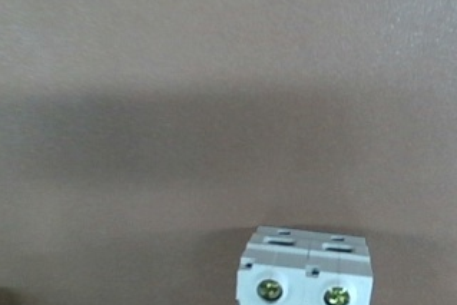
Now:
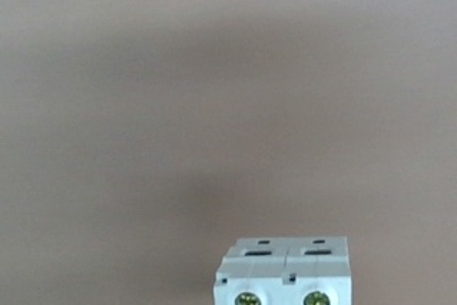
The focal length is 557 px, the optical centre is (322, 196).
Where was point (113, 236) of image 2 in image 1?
[425, 268]
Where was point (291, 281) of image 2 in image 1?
moved
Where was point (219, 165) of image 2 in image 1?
out of view
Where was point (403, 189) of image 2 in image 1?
out of view
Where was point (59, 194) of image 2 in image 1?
[343, 178]
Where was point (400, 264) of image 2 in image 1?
out of view
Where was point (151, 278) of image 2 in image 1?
out of view
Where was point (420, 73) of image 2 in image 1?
out of view
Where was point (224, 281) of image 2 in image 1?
moved
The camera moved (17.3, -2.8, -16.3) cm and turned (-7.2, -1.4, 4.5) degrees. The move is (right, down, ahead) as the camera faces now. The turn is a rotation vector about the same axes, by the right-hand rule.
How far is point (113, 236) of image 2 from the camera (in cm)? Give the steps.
In image 1: (425, 268)
Lens distortion: small
With the camera's turn undone = (425, 268) rotated by (7.2, 1.4, -4.5) degrees = (441, 189)
Parallax in x = 441 - 113 = 328 px
Pixels from centre = 441 - 322 = 119 px
Depth = (focal length · move right - pixels from centre · move ahead) / parallax = (557 · 17.3 - 119 · (-16.3)) / 328 = (9636.1 - (-1939.7)) / 328 = 11575.8 / 328 = 35.3 cm
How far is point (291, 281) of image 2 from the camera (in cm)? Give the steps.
In image 1: it moved, so can't triangulate
Depth by eye ≈ 14.5 cm
